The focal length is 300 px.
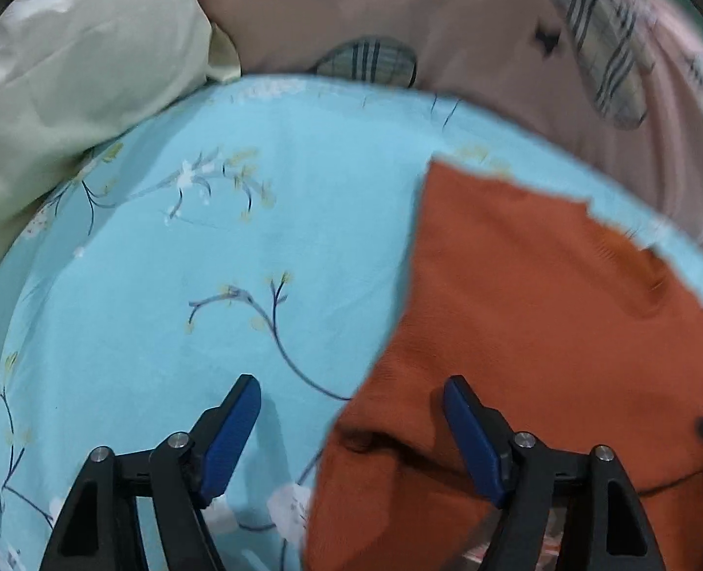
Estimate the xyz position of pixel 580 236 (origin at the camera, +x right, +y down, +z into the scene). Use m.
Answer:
(0.199, -0.046, 0.206)

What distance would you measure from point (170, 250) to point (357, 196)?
129 millimetres

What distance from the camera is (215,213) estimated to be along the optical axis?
183 mm

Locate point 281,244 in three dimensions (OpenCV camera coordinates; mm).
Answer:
(-41, -24, 174)

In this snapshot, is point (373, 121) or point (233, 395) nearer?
point (233, 395)

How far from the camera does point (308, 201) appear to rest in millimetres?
196

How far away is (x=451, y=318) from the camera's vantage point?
141 mm

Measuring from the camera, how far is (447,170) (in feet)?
0.69

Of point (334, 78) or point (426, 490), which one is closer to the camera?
point (426, 490)

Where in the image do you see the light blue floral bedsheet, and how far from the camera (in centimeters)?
(211,289), 15.2 centimeters

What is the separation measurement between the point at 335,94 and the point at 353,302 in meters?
0.26

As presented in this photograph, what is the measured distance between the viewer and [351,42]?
27.9 centimetres

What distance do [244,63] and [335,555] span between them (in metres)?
0.50

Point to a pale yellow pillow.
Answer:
(64, 93)

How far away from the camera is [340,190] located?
0.670ft

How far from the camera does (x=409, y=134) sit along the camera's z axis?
0.26m

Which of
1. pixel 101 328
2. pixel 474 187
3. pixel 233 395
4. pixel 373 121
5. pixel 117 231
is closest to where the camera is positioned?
pixel 233 395

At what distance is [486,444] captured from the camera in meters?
0.07

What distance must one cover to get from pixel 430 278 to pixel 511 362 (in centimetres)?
6.1

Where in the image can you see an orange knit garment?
[544, 323]
